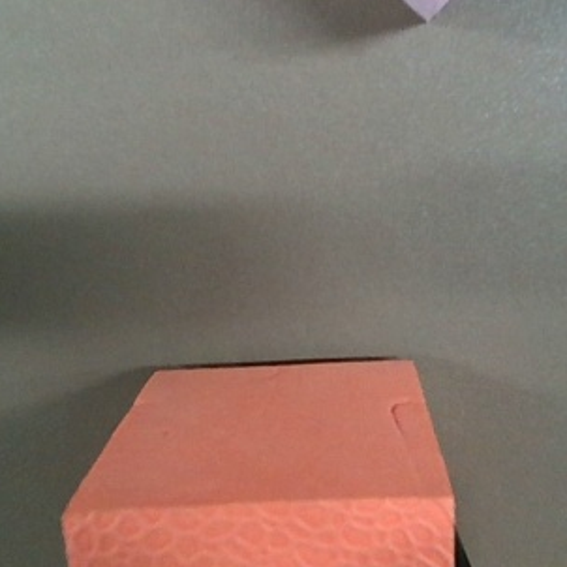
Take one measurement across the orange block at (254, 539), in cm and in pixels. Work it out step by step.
Physical size ≈ 5.8 cm
Opposite edges: (66, 539), (453, 539)
Apparent size = 453 - 66 = 387 px
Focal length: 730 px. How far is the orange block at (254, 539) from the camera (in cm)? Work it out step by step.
Depth = focal length · physical size / apparent size = 730 · 5.8 / 387 = 10.9 cm
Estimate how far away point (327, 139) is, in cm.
16.6
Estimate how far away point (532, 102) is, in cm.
16.4
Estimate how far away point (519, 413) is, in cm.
17.8
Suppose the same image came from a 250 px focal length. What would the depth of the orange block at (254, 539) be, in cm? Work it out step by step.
Depth = focal length · physical size / apparent size = 250 · 5.8 / 387 = 3.7 cm
